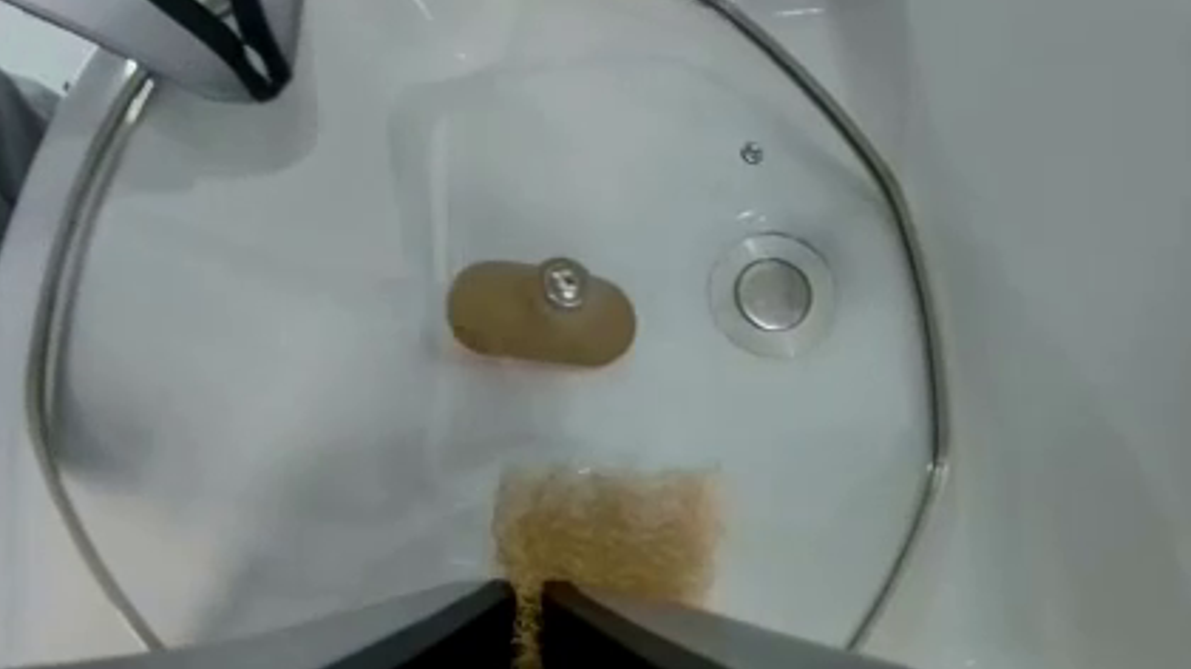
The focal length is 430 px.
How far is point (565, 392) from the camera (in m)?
0.19
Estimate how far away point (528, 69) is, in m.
0.21
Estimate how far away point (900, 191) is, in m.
0.15
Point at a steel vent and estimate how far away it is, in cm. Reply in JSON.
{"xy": [778, 293], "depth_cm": 18.3}
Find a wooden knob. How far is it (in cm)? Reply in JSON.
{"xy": [548, 313], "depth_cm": 14.0}
